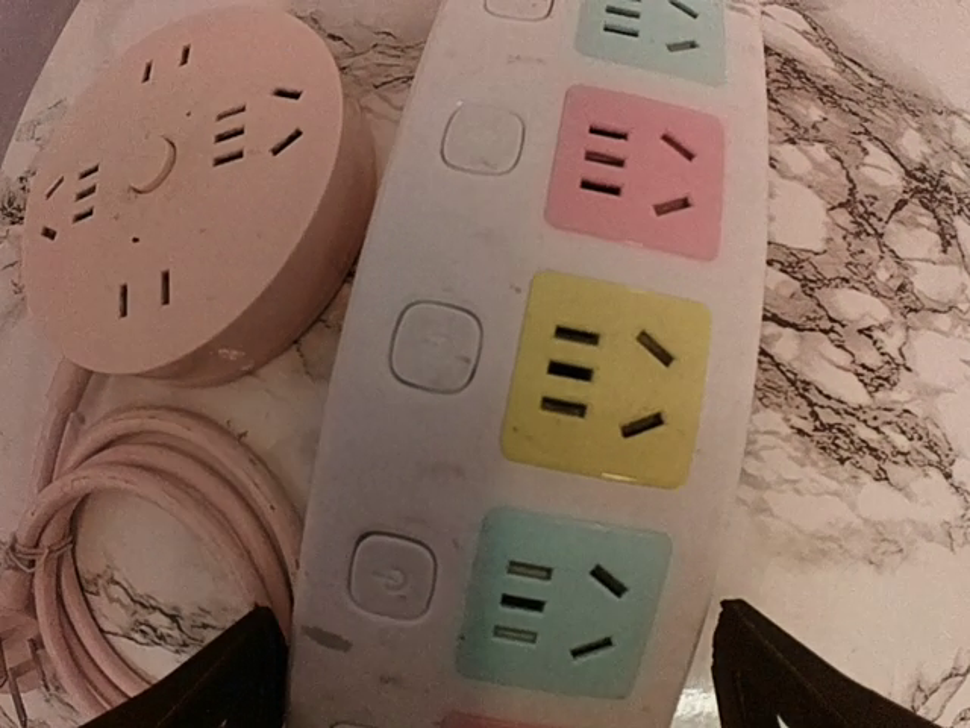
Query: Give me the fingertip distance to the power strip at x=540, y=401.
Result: Approx. 49 millimetres
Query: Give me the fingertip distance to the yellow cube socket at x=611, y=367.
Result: Approx. 58 millimetres
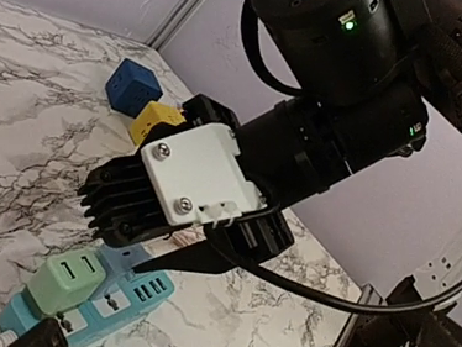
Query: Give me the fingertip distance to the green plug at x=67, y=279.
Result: Approx. 173 millimetres
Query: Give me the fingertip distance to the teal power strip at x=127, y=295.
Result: Approx. 247 millimetres
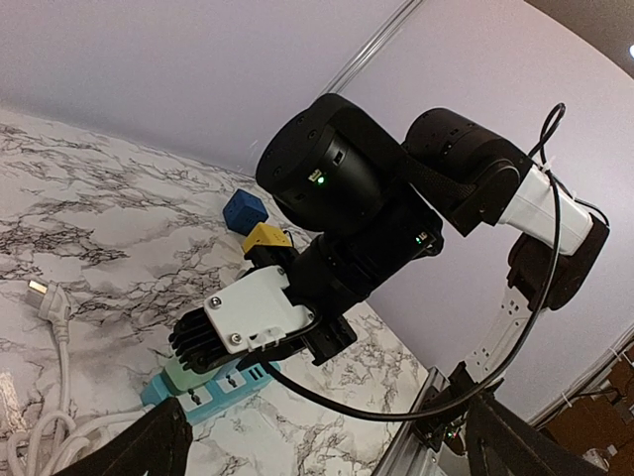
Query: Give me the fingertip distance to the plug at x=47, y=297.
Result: Approx. 256 millimetres
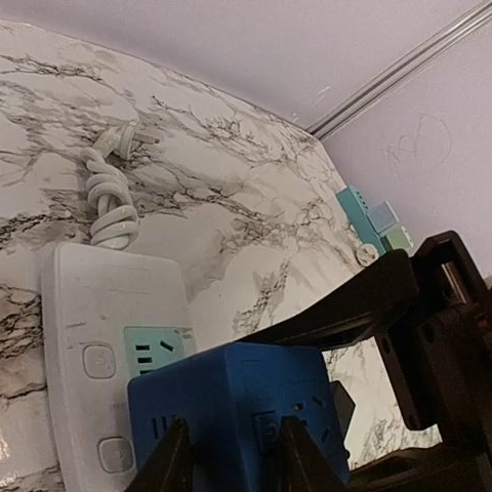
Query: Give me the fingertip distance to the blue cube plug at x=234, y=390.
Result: Approx. 14 millimetres
